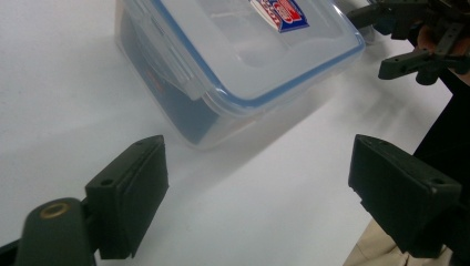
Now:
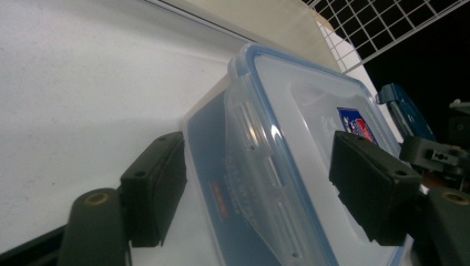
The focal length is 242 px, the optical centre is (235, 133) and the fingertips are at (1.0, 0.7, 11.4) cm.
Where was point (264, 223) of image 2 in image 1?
[172, 74]
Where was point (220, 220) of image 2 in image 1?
[160, 95]
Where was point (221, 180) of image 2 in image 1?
[148, 66]
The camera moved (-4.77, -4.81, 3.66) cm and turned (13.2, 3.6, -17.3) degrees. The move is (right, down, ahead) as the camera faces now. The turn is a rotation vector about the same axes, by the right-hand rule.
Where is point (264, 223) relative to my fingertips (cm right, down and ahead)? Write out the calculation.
In image 1: (172, 74)
Lens distortion: small
Corrected for the turn = (172, 74) rotated by (-13.2, -3.6, 17.3) degrees = (170, 112)
Shift in y = 112 - 223 = -111 px
Pixels from centre = 112 - 133 = -21 px
Depth = (focal length · move down - pixels from centre · move ahead) / shift = (242 · (-4.81) - (-21) · 3.66) / (-111) = (-1164.02 - (-76.86)) / (-111) = -1087.16 / (-111) = 9.8 cm
Right of the camera = (x - centre x) · depth / focal length = (264 - 235) · 9.8 / 242 = 1.2 cm
Down from the camera = (y - centre y) · depth / focal length = (223 - 133) · 9.8 / 242 = 3.6 cm
From the fingertips = (right, down, depth) - fingertips = (1.2, 3.6, 9.8) - (1.0, 0.7, 11.4) = (0.2, 2.9, -1.6) cm
Between the fingers? no
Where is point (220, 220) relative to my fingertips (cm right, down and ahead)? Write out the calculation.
In image 1: (160, 95)
Lens distortion: small
Corrected for the turn = (160, 95) rotated by (-13.2, -3.6, 17.3) degrees = (151, 127)
Shift in y = 127 - 220 = -93 px
Pixels from centre = 127 - 133 = -6 px
Depth = (focal length · move down - pixels from centre · move ahead) / shift = (242 · (-4.81) - (-6) · 3.66) / (-93) = (-1164.02 - (-21.96)) / (-93) = -1142.06 / (-93) = 12.3 cm
Right of the camera = (x - centre x) · depth / focal length = (220 - 235) · 12.3 / 242 = -0.8 cm
Down from the camera = (y - centre y) · depth / focal length = (220 - 133) · 12.3 / 242 = 4.4 cm
From the fingertips = (right, down, depth) - fingertips = (-0.8, 4.4, 12.3) - (1.0, 0.7, 11.4) = (-1.8, 3.7, 0.9) cm
Between the fingers? no
